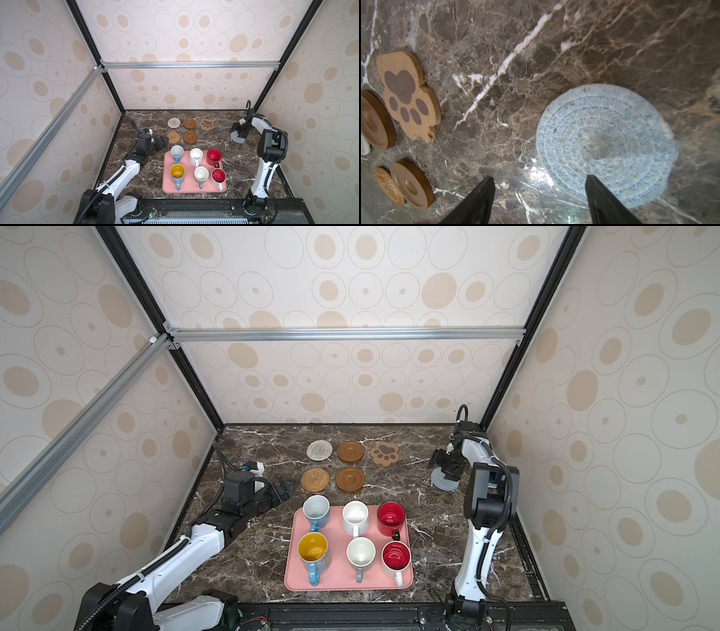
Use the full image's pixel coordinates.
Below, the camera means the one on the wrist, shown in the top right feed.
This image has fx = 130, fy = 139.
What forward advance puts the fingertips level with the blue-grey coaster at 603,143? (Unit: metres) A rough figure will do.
0.02 metres or so.
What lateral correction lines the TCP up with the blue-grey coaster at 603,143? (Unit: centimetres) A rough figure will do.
Looks like 5 centimetres to the right.
